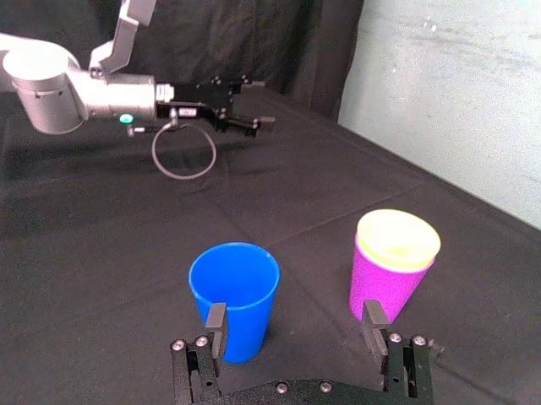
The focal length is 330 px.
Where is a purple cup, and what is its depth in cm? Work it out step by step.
Location: (388, 287)
Endpoints: (352, 262), (428, 270)
Span in pixels = √((428 − 352)² + (270 − 262)²) = 76 px
Real span ≈ 5.8 cm
Depth = focal length × real span / span in pixels = 330 × 5.8 / 76 = 25.2 cm
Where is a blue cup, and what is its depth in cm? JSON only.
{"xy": [235, 294], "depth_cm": 28.7}
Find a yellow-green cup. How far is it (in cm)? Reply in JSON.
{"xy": [397, 239], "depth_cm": 26.5}
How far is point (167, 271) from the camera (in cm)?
34.5
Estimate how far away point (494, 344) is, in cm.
29.3
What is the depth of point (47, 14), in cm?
66.1
